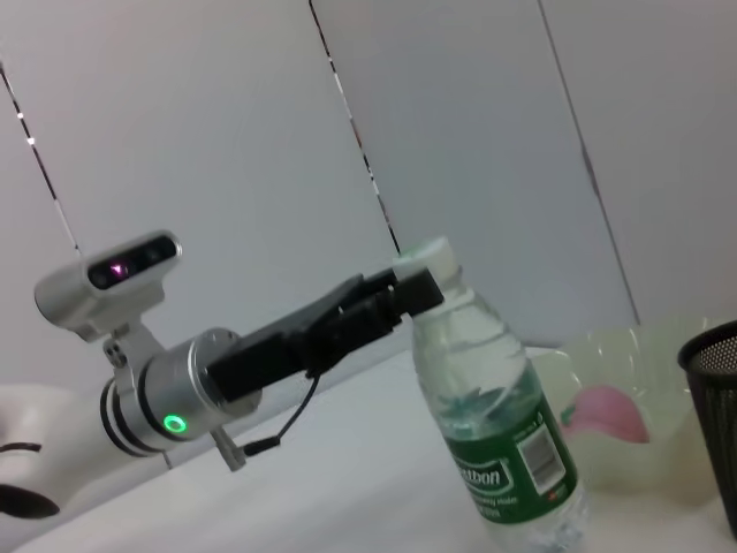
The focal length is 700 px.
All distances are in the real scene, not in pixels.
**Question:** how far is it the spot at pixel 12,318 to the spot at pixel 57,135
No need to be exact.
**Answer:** approx. 22 centimeters

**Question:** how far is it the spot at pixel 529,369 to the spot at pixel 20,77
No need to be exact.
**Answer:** approx. 72 centimeters

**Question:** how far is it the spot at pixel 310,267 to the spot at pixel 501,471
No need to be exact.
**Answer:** approx. 63 centimeters

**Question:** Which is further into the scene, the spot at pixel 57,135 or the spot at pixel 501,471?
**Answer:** the spot at pixel 57,135

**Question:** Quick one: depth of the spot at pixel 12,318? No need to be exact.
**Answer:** approx. 82 centimeters

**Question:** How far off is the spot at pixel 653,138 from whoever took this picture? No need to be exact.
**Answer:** approx. 59 centimeters

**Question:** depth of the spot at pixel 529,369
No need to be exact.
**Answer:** approx. 38 centimeters

